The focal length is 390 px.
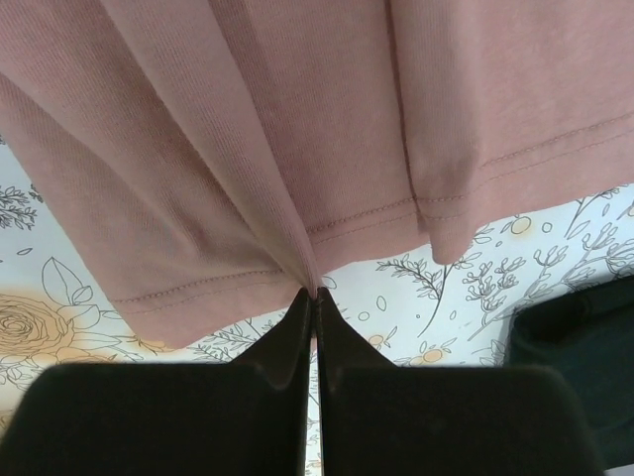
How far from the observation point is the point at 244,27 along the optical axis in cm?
10.3

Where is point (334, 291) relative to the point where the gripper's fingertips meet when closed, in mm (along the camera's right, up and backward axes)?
(9, -3, -25)

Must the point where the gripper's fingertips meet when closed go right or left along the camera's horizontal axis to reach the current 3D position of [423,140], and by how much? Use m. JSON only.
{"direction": "right", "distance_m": 0.035}

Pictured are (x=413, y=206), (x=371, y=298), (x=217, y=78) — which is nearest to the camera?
(x=217, y=78)

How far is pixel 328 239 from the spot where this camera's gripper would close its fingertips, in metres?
0.02

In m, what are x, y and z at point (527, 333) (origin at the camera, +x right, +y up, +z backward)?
(0.106, -0.046, -0.195)

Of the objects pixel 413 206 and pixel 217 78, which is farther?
pixel 413 206

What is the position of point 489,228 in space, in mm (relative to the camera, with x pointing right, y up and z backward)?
(73, 6, -164)

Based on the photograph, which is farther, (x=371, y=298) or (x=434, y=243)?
(x=371, y=298)

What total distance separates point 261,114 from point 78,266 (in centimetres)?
9.1

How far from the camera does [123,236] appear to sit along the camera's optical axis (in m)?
0.14

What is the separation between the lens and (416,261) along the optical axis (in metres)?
0.17

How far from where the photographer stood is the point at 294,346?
0.285 feet

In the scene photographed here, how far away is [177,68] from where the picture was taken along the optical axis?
95 millimetres

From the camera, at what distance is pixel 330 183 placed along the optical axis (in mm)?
136

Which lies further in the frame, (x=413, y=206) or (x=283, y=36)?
(x=413, y=206)

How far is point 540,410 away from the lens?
0.03 meters

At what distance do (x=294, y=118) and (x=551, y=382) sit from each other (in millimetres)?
105

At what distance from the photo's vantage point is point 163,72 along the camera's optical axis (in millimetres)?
95

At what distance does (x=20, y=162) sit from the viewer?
11.6 centimetres

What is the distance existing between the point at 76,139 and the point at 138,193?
0.076 ft

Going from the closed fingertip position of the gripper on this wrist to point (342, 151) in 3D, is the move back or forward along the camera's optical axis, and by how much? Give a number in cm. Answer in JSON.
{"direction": "back", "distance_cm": 2.0}

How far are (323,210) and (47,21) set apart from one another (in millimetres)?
93

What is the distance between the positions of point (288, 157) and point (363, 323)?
0.326 ft

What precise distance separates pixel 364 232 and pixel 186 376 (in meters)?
0.12

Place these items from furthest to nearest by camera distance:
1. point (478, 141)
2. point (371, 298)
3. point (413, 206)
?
1. point (371, 298)
2. point (413, 206)
3. point (478, 141)

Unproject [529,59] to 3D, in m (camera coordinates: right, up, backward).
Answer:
(0.066, 0.056, -0.119)
